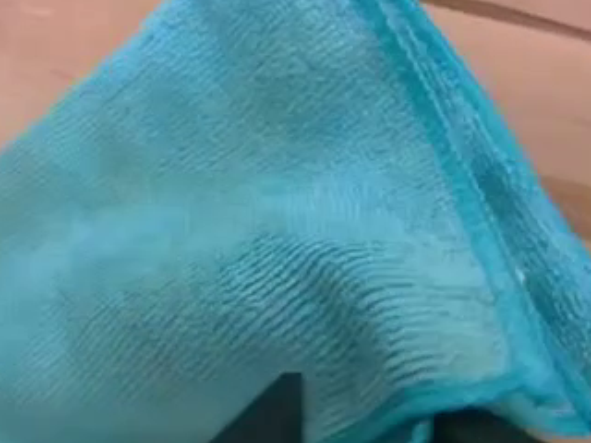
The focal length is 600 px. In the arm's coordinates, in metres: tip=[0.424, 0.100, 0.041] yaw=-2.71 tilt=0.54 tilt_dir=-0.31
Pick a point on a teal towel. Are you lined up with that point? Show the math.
Teal towel: at (265, 213)
Where the gripper would land: (377, 396)
Error right in the picture ≈ -0.035 m
Error up in the picture ≈ 0.038 m
Picture right, in the arm's axes = (cos(yaw), sin(yaw)) = (cos(-2.71), sin(-2.71)) = (-0.908, -0.418)
Picture up, in the arm's axes = (-sin(yaw), cos(yaw)) = (0.418, -0.908)
Move = error right × picture right + error up × picture up = -0.035 × (-0.908, -0.418) + 0.038 × (0.418, -0.908) = (0.048, -0.020) m
New position = tip + move = (0.424, 0.100) + (0.048, -0.020) = (0.472, 0.080) m
Distance to move = √(0.048² + (-0.020)²) = 0.052 m
Lined up (within 0.02 m)? 0.052 ≥ 0.02, so no
